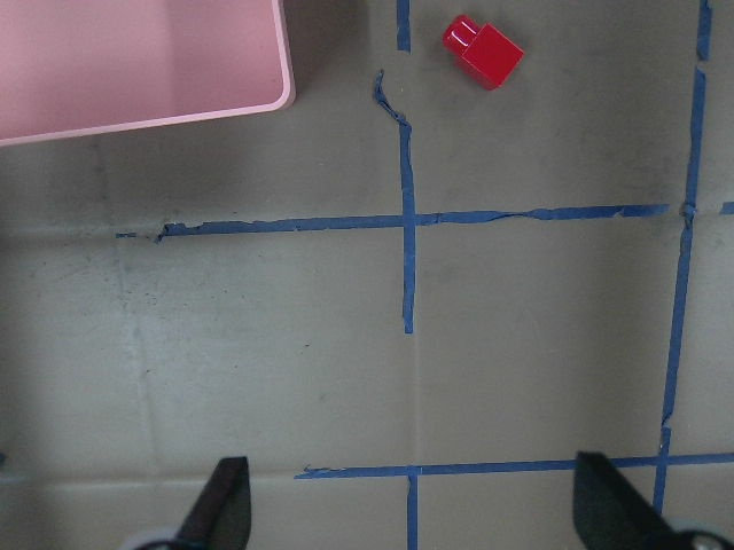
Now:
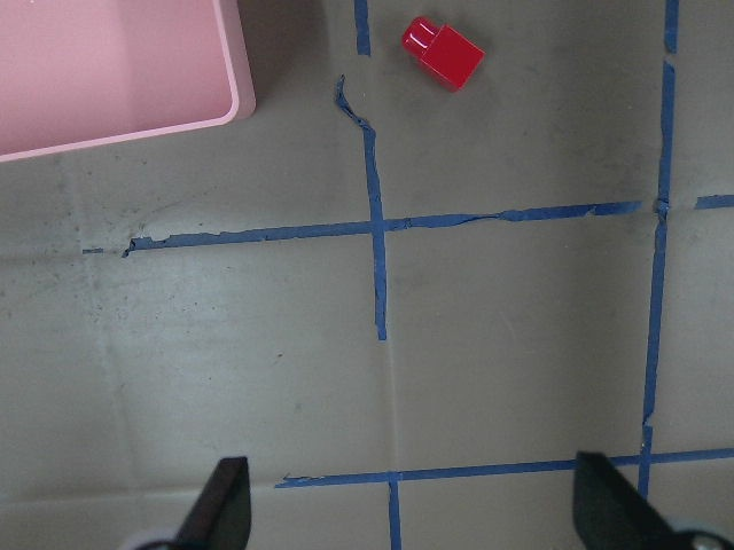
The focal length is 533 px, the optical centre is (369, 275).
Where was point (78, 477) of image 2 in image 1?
[98, 462]
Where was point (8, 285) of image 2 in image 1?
[39, 267]
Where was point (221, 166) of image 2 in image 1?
[258, 155]
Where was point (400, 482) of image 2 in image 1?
[420, 477]
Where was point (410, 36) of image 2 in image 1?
[451, 33]
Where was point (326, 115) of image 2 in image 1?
[364, 108]
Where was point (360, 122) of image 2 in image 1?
[397, 116]
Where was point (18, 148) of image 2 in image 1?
[57, 130]
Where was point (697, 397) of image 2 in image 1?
[716, 400]
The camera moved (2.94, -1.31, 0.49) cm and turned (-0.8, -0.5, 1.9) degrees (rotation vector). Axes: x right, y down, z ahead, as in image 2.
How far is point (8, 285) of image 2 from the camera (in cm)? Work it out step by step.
Same point in image 1: (39, 267)
Lens distortion: small
Corrected for the turn = (39, 267) rotated by (0.8, 0.5, -1.9) degrees = (45, 270)
Disparity in x = 45 - 8 = 37 px
Pixels from centre = 45 - 369 = -324 px
Depth = (focal length · move right - pixels from centre · move ahead) / disparity = (533 · 2.94 - (-324) · 0.49) / 37 = (1567.02 - (-158.76)) / 37 = 1725.78 / 37 = 46.6 cm
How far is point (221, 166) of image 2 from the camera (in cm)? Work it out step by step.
Same point in image 1: (258, 155)
Lens distortion: small
Corrected for the turn = (258, 155) rotated by (0.8, 0.5, -1.9) degrees = (258, 151)
Disparity in x = 258 - 221 = 37 px
Pixels from centre = 258 - 369 = -111 px
Depth = (focal length · move right - pixels from centre · move ahead) / disparity = (533 · 2.94 - (-111) · 0.49) / 37 = (1567.02 - (-54.39)) / 37 = 1621.41 / 37 = 43.8 cm
